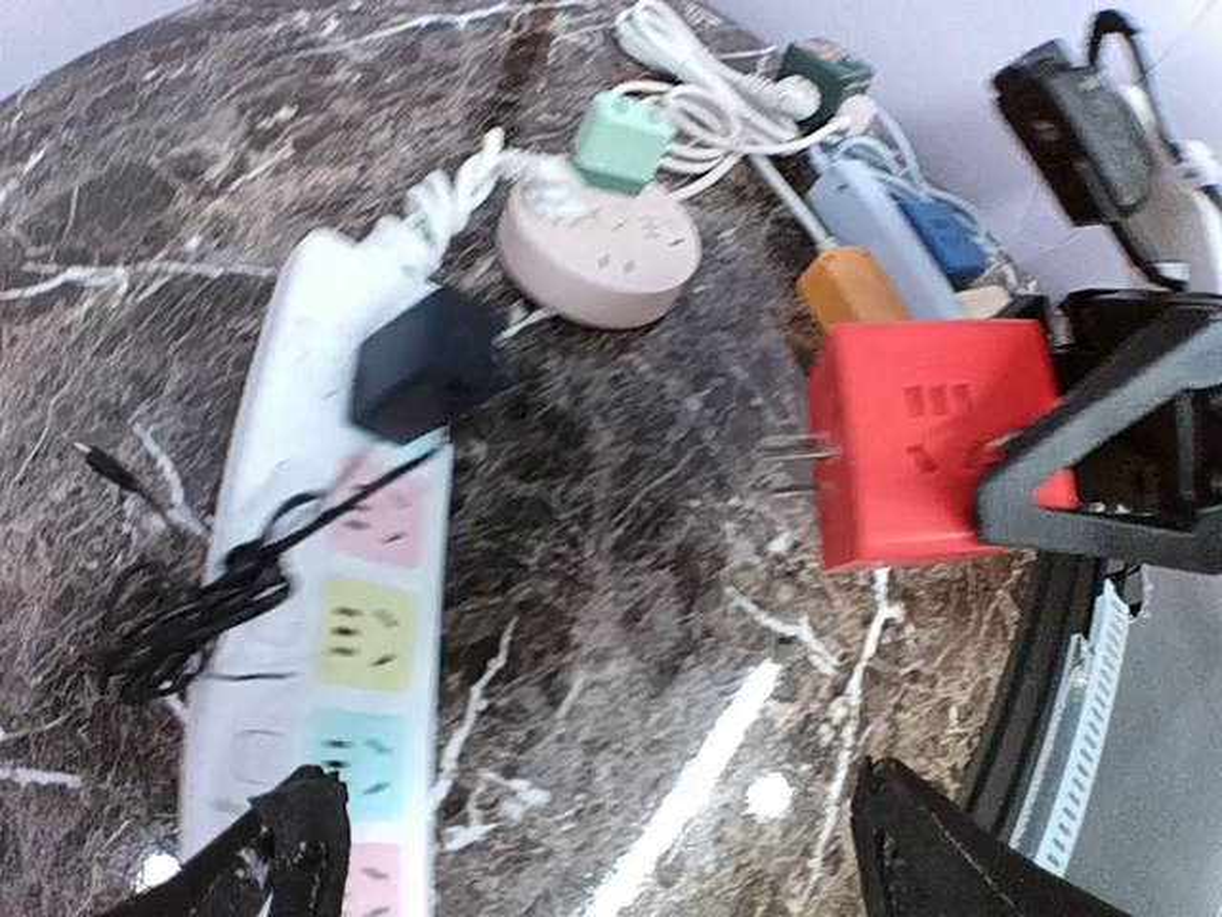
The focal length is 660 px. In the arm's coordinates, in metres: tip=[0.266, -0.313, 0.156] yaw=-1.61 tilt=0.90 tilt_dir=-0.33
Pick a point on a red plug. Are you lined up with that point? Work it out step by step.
Red plug: pixel (913, 400)
Where the gripper would land, going straight down: (470, 767)
Gap right in the picture: about 0.077 m
Gap up in the picture: about 0.084 m
Picture right, in the arm's axes = (cos(yaw), sin(yaw)) = (cos(-1.61), sin(-1.61)) = (-0.039, -0.999)
Picture up, in the arm's axes = (-sin(yaw), cos(yaw)) = (0.999, -0.039)
Move = gap right * picture right + gap up * picture up = 0.077 * (-0.039, -0.999) + 0.084 * (0.999, -0.039) = (0.081, -0.080) m
Goal = tip + move = (0.266, -0.313) + (0.081, -0.080) = (0.347, -0.393) m
Distance to move = sqrt(0.081^2 + (-0.080)^2) = 0.114 m
Lined up (within 0.02 m)? 0.114 >= 0.02, so no
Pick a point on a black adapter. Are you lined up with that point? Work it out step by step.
Black adapter: pixel (426, 367)
Where the gripper would land, going straight down: (470, 767)
Gap right in the picture: about -0.032 m
Gap up in the picture: about 0.116 m
Picture right, in the arm's axes = (cos(yaw), sin(yaw)) = (cos(-1.61), sin(-1.61)) = (-0.039, -0.999)
Picture up, in the arm's axes = (-sin(yaw), cos(yaw)) = (0.999, -0.039)
Move = gap right * picture right + gap up * picture up = -0.032 * (-0.039, -0.999) + 0.116 * (0.999, -0.039) = (0.117, 0.027) m
Goal = tip + move = (0.266, -0.313) + (0.117, 0.027) = (0.383, -0.286) m
Distance to move = sqrt(0.117^2 + 0.027^2) = 0.120 m
Lined up (within 0.02 m)? 0.120 >= 0.02, so no
